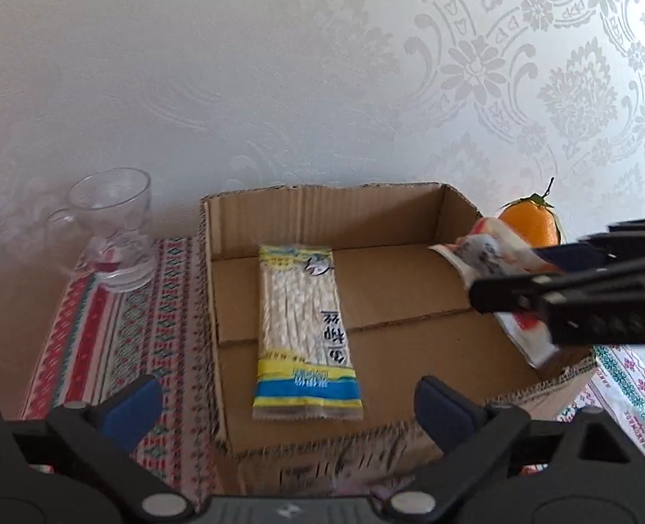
**Question:** quick q: the point at (342, 442) farther from cam than the point at (395, 469)? Reply YES or NO.
**Answer:** NO

**Question:** Camera distance of the point at (602, 256)? I need it in centimetres.
**Answer:** 20.0 centimeters

**Question:** How big is the depth gap between the point at (122, 185) and the point at (337, 503)? I need it in centimetres.
**Answer:** 28.9 centimeters

**Question:** When you look at this picture and think about how far things are from the camera, which would you say is nearer, the point at (593, 305) or the point at (216, 401)?
**Answer:** the point at (593, 305)

**Question:** How far is it from the point at (593, 305) over to the point at (216, 401)? I need it in centimetres.
**Answer:** 17.5 centimeters

**Question:** Q: distance between the point at (395, 469) and the point at (122, 185)? I need it in centimetres.
**Answer:** 32.0 centimeters

